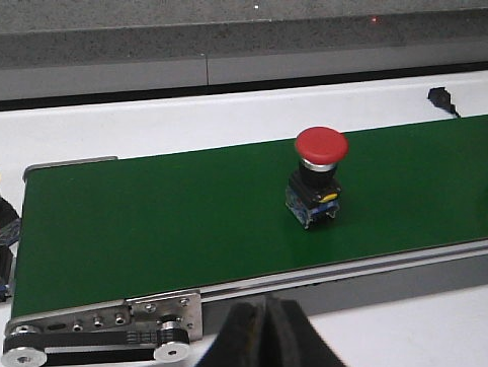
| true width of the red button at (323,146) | 37 mm |
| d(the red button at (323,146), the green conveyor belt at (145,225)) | 155 mm |
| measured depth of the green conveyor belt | 398 mm |
